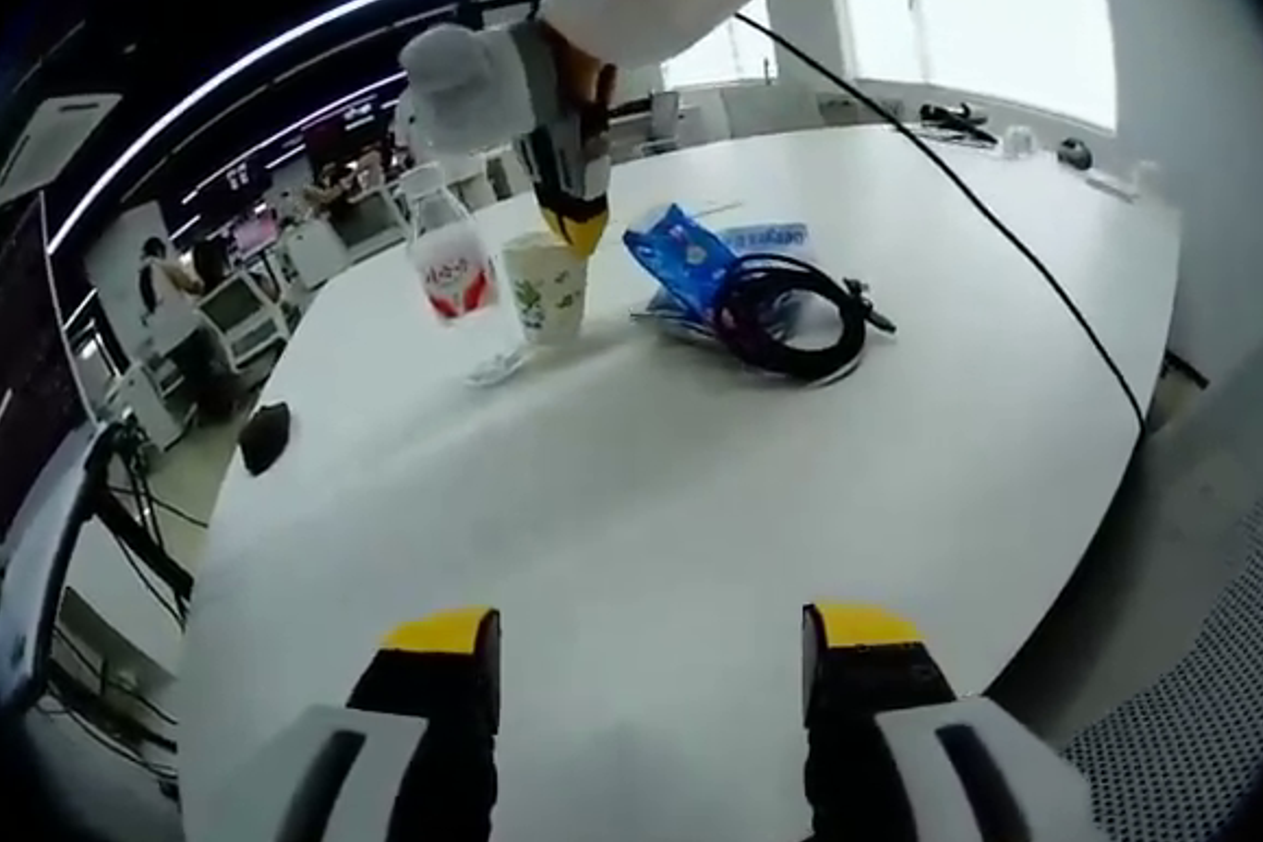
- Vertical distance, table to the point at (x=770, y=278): 3.8 centimetres
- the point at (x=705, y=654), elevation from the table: 0.0 centimetres
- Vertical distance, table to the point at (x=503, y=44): 22.8 centimetres
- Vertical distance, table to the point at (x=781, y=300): 2.2 centimetres
